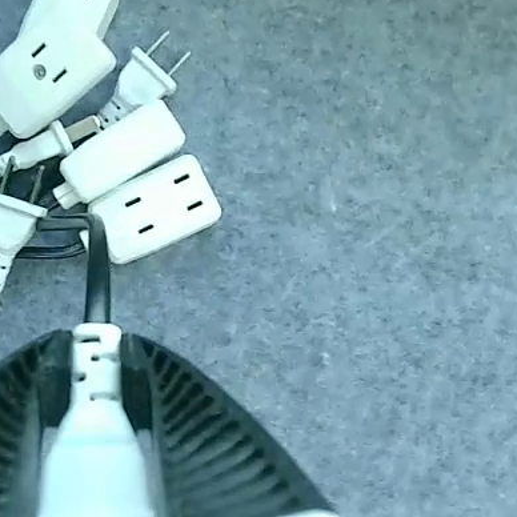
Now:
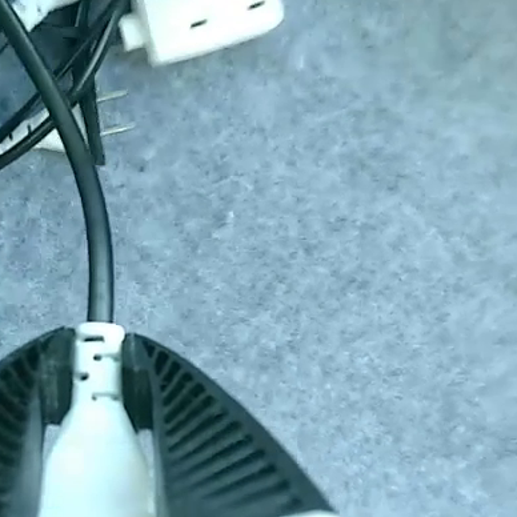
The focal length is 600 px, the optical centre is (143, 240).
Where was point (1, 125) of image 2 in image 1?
hidden
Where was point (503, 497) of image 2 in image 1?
out of view
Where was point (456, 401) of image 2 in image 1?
out of view
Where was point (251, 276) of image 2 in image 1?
[377, 411]
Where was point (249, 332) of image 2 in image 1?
[398, 468]
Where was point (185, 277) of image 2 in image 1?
[313, 431]
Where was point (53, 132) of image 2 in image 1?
hidden
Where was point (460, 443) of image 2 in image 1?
out of view
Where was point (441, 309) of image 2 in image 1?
out of view
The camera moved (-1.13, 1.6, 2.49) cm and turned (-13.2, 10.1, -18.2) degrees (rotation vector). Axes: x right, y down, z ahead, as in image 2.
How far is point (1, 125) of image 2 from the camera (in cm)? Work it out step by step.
Same point in image 1: hidden, so can't triangulate
Depth by eye ≈ 21.6 cm
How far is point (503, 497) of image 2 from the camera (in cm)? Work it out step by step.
Same point in image 1: out of view, so can't triangulate
Depth by eye ≈ 29.3 cm
